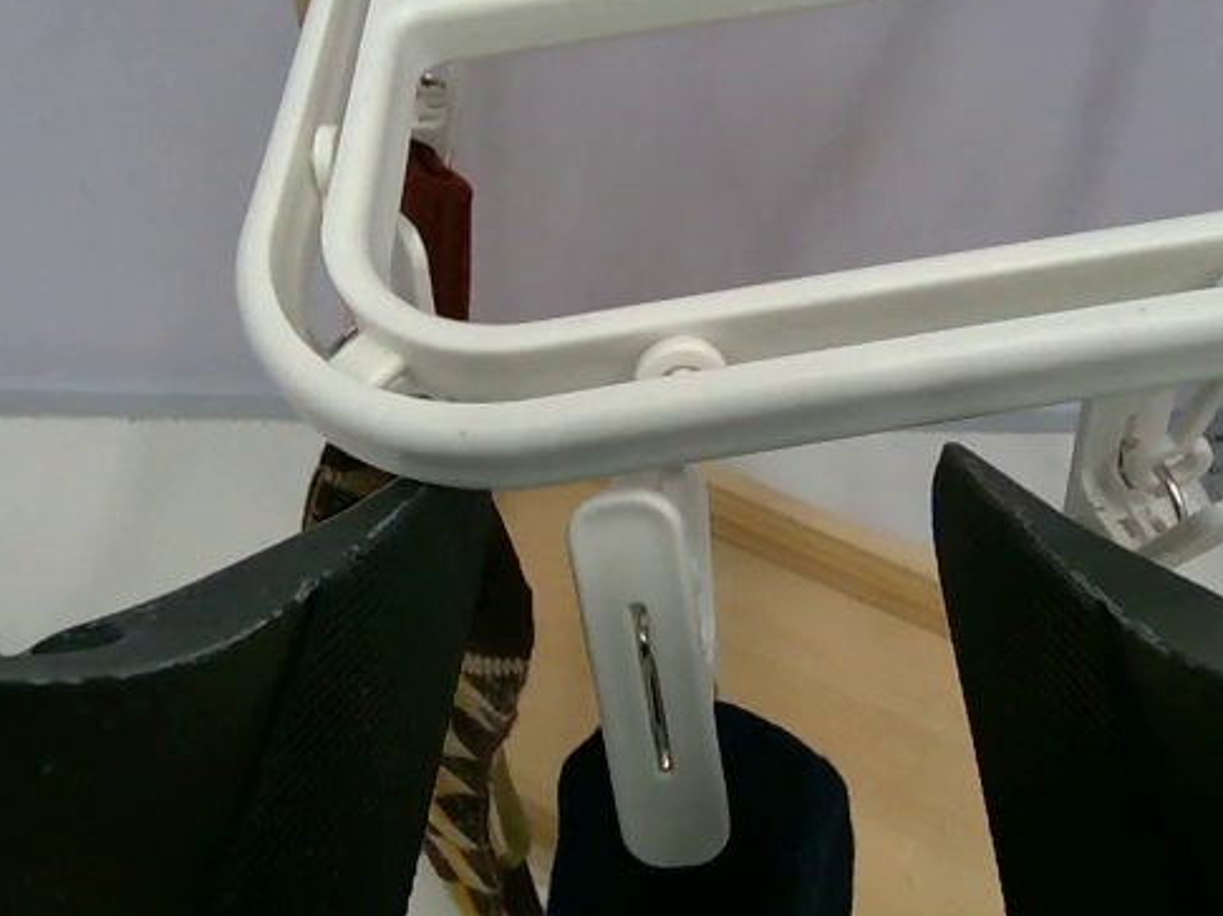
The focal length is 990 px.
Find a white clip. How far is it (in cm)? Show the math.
Location: (639, 538)
Opposite edges: (635, 476), (664, 866)
Size in the image = √((664 − 635)² + (866 − 476)²) = 391 px
Physical size ≈ 4.9 cm
Distance = focal length × physical size ÷ size in the image = 990 × 4.9 ÷ 391 = 12.4 cm
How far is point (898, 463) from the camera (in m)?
0.683
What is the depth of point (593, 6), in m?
0.168
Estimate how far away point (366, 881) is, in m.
0.099
